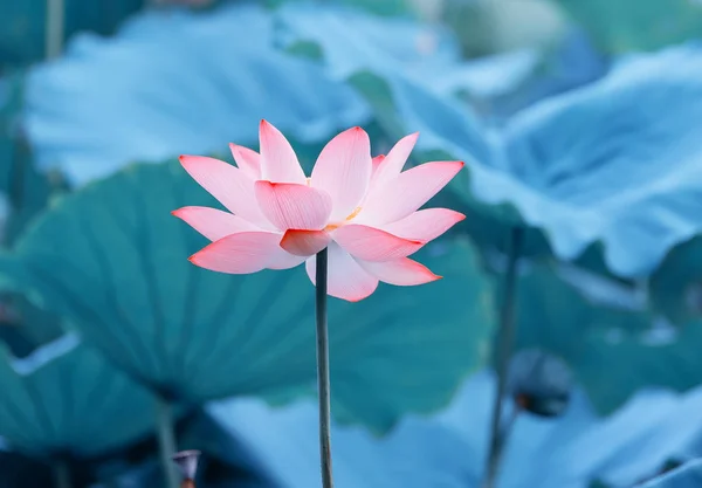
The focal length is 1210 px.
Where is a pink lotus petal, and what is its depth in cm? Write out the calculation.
Location: (407, 192)
Endpoints: (355, 221), (461, 162)
Span in pixels = √((461 − 355)² + (221 − 162)²) = 121 px
True span ≈ 7.8 cm
Distance from the camera = focal length × true span / span in pixels = 1210 × 7.8 / 121 = 78.0 cm
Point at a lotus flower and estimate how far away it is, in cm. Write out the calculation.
Location: (321, 212)
Endpoints: (173, 212), (463, 217)
Span in pixels = √((463 − 173)² + (217 − 212)²) = 290 px
True span ≈ 18.6 cm
Distance from the camera = focal length × true span / span in pixels = 1210 × 18.6 / 290 = 77.6 cm
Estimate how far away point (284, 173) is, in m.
0.789
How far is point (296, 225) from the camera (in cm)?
76.6
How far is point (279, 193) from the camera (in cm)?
74.7
